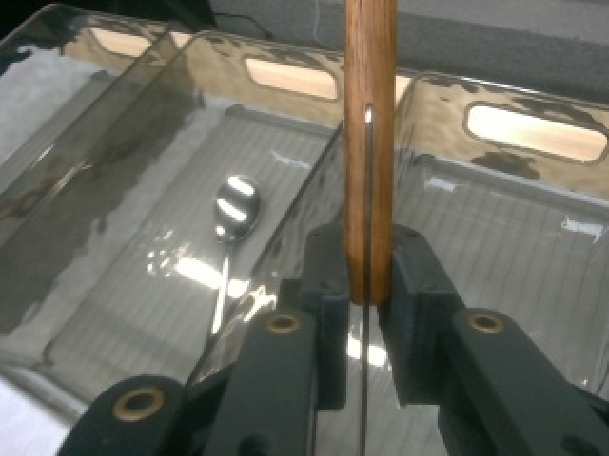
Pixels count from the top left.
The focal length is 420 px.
Point <292, 249> lies at roughly 237 millimetres from the camera.
The real-world distance between the knife handle near <370, 143> and point <324, 211> is approximately 176 millimetres.
The distance from the camera to the knife handle near <370, 143> is 82 millimetres.
Of point <126, 183> and point <398, 124>, the lower depth value goes to point <398, 124>.
The estimated depth of point <124, 194> from the camera is 317 millimetres.
